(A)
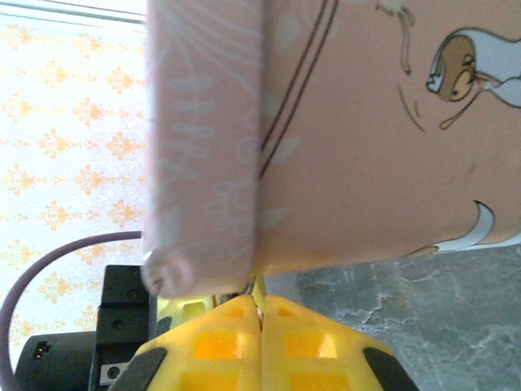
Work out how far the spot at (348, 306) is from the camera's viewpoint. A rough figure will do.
about 151 millimetres
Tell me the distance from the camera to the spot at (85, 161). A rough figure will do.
about 649 millimetres
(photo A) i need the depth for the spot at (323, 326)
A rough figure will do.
about 72 millimetres
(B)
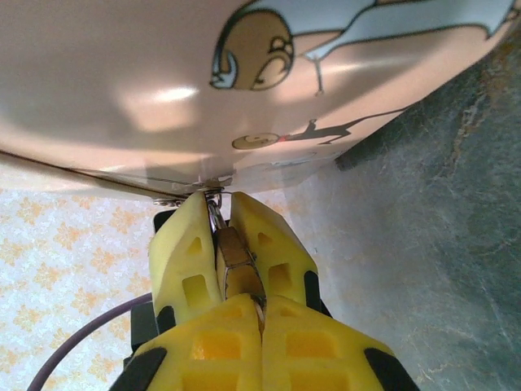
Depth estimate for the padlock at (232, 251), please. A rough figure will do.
about 100 millimetres
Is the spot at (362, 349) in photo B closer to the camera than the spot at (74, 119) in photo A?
yes
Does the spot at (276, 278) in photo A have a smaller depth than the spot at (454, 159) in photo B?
no
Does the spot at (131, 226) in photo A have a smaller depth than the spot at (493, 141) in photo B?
no
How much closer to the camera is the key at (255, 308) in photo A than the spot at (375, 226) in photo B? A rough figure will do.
83 millimetres
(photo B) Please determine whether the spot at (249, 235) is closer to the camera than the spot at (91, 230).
yes
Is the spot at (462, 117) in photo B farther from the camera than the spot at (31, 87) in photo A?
no
